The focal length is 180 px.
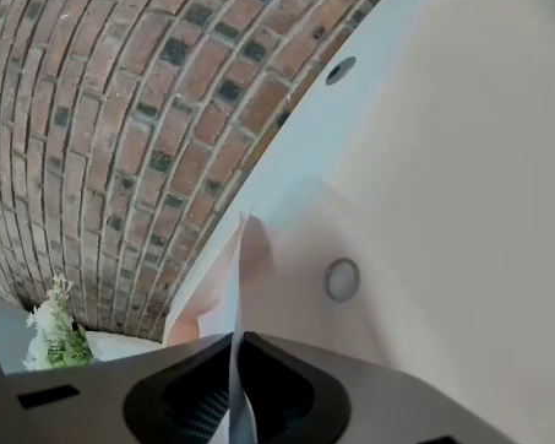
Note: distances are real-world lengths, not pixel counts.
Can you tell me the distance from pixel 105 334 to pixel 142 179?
35.0 cm

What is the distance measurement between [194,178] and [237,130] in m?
0.13

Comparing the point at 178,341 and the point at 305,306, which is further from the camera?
the point at 178,341

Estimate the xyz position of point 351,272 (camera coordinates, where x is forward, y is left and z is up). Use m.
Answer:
(0.118, -0.049, -0.032)

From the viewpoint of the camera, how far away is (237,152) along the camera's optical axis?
0.36 metres

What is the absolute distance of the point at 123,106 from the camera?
240mm

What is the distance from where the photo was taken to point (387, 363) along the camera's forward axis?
2.92 inches

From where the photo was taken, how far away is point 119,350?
0.767 feet

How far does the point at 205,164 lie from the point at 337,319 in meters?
0.35

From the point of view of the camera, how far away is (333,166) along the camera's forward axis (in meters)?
0.18

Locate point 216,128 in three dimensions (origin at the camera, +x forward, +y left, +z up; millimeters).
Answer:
(321, 109, 179)

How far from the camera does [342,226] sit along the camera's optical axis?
0.14 m

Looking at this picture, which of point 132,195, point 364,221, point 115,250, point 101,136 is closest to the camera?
point 364,221

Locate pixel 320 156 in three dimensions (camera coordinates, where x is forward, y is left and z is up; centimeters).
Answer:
(20.4, -4.8, 7.2)

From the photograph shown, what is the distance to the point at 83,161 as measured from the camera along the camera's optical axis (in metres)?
0.25

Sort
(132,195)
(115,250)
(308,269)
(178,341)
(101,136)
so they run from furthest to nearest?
(115,250)
(132,195)
(101,136)
(178,341)
(308,269)

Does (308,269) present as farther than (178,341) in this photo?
No

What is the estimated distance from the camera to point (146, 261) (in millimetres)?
424

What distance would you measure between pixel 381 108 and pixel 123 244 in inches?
22.29

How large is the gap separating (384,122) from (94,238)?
60.7 cm

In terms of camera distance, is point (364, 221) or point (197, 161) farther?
point (197, 161)

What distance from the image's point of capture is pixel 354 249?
12.4 cm

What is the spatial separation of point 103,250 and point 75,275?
0.641ft
